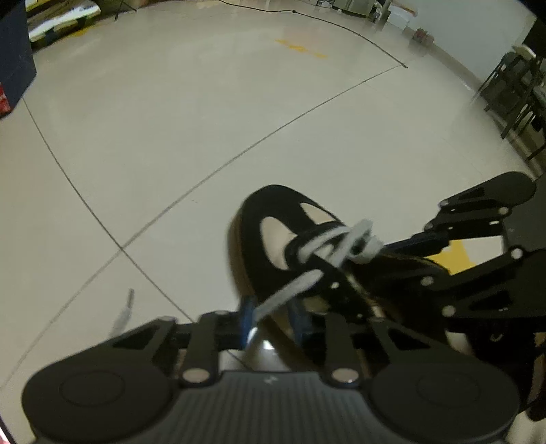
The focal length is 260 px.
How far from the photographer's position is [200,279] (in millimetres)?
213

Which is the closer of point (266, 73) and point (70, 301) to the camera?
point (70, 301)

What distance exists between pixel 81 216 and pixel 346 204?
296 millimetres

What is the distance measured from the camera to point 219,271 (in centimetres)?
22.0

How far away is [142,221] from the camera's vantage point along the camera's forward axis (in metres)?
0.225

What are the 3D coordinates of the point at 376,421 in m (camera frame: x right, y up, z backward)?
(0.022, -0.038, -0.040)

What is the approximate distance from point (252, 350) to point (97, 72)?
1.828 feet

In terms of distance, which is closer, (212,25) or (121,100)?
(121,100)

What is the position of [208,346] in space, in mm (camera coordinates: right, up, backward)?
(-19, -33, -73)

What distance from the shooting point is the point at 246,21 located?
62.5 cm

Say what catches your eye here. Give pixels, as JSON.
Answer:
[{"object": "shoe", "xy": [273, 239]}, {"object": "thin cable", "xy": [341, 24]}]

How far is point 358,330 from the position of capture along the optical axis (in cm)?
8.7

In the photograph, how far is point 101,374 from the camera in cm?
5.0

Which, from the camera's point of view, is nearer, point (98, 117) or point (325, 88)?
point (98, 117)

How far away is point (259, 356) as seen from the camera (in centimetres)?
19.3

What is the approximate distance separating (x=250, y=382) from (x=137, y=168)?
27.0 cm

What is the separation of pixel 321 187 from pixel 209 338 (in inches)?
9.82

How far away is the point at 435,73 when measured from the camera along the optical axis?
3.351 ft
